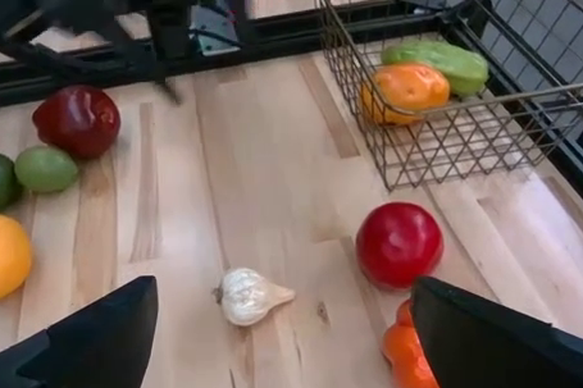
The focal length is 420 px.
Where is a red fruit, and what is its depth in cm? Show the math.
Pixel: (399, 242)
Edge pixels: (367, 275), (428, 214)
Span in pixels = √((428 − 367)² + (275 − 214)²) = 86 px
Real span ≈ 6.8 cm
Distance = focal length × real span ÷ span in pixels = 420 × 6.8 ÷ 86 = 33.2 cm
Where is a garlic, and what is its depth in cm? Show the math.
Pixel: (250, 295)
Edge pixels: (238, 326), (263, 278)
Span in pixels = √((263 − 238)² + (326 − 278)²) = 54 px
Real span ≈ 4.1 cm
Distance = focal length × real span ÷ span in pixels = 420 × 4.1 ÷ 54 = 31.9 cm
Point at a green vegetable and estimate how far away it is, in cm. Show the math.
Pixel: (460, 64)
Edge pixels: (398, 45), (485, 82)
Span in pixels = √((485 − 398)² + (82 − 45)²) = 95 px
Real span ≈ 10.7 cm
Distance = focal length × real span ÷ span in pixels = 420 × 10.7 ÷ 95 = 47.3 cm
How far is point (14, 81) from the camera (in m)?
0.543
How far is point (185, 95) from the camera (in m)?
0.525
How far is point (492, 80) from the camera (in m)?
0.488
